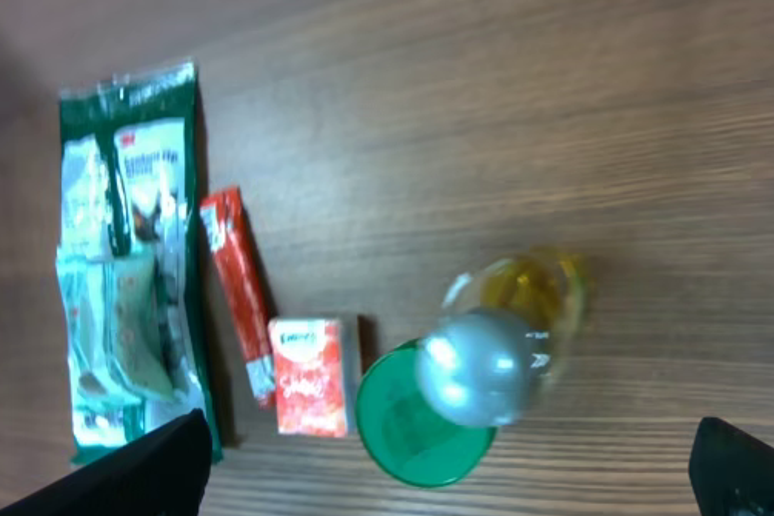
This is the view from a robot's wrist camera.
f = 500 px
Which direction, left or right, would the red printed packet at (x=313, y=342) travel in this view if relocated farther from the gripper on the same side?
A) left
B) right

A)

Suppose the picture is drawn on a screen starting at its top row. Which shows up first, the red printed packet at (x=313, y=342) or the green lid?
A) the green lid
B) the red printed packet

B)

